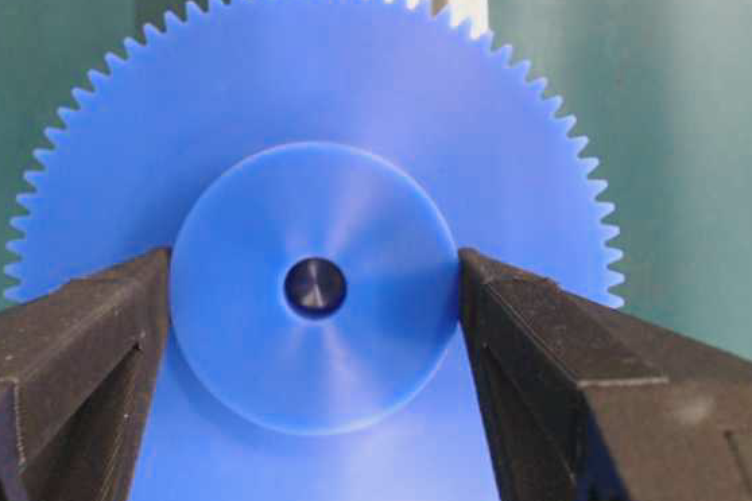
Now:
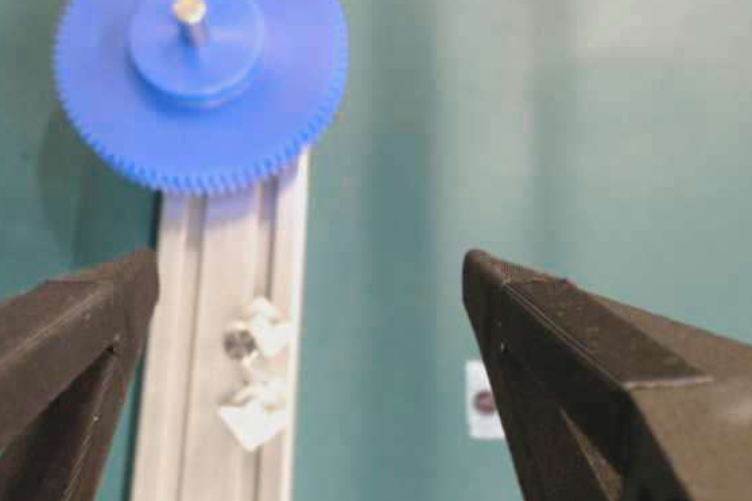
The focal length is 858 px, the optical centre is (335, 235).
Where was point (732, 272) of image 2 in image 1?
out of view
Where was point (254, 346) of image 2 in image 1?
out of view
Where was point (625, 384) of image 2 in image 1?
on the gripper
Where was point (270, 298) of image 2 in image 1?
out of view
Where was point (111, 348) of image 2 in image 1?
on the gripper
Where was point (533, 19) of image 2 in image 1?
out of view
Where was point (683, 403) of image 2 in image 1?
on the gripper
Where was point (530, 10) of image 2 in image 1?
out of view
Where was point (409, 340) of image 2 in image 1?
out of view
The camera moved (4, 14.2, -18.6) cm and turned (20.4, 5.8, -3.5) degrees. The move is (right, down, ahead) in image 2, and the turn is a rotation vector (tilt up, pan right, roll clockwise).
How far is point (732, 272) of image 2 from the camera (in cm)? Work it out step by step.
Match in image 1: out of view, so can't triangulate
Depth ≈ 38.1 cm
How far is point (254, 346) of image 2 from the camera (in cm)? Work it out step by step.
Match in image 1: out of view, so can't triangulate
Depth ≈ 29.3 cm
